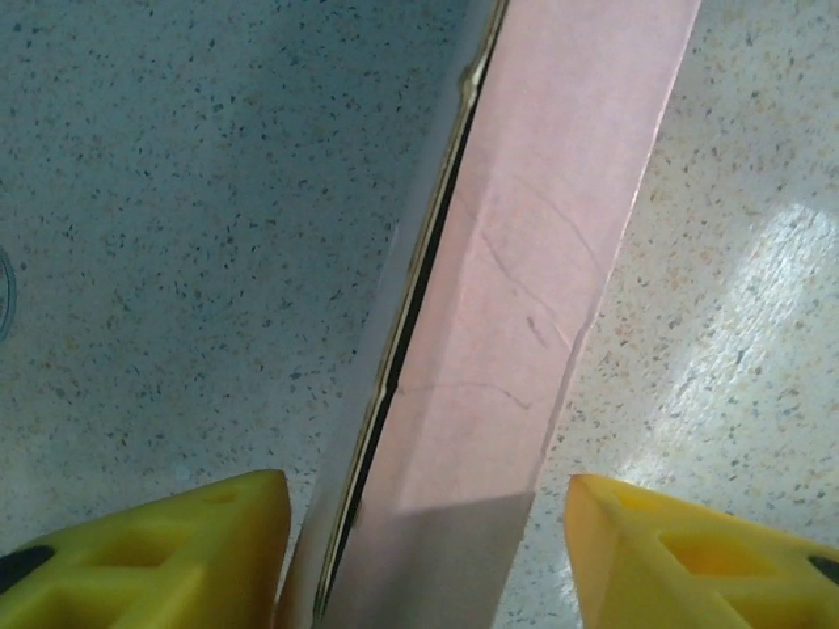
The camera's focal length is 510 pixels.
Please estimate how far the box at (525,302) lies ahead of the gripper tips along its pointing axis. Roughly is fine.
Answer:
0.01 m.
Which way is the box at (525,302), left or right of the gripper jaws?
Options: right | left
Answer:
right
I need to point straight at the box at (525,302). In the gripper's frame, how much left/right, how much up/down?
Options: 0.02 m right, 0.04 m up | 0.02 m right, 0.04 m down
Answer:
0.02 m right, 0.04 m up
